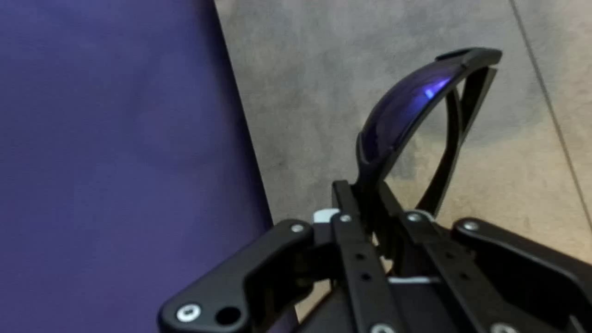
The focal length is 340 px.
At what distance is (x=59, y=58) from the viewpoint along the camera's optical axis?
0.774ft

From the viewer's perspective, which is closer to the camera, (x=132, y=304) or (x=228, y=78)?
(x=132, y=304)

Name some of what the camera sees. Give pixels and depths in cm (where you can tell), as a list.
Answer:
- dark glasses (407, 111)
- purple wall (116, 162): 25.5 cm

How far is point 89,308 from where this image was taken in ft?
0.73

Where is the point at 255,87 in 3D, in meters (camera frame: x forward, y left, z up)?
(0.332, 0.042, 0.079)

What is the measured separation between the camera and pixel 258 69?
0.33 metres

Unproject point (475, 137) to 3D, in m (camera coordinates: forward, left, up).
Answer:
(0.247, -0.129, 0.022)

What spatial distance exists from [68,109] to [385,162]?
220mm

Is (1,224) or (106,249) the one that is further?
(106,249)

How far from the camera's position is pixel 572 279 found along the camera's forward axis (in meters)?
0.09

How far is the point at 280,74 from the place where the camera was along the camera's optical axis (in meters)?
0.32

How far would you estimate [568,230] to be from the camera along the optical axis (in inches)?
8.80

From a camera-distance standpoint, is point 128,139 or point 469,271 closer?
point 469,271

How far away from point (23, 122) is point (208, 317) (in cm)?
20.8

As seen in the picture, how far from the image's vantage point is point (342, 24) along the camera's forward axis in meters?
0.29

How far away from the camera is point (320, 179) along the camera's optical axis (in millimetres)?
303

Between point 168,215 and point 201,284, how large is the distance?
20.5 centimetres

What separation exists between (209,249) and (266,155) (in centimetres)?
10.2
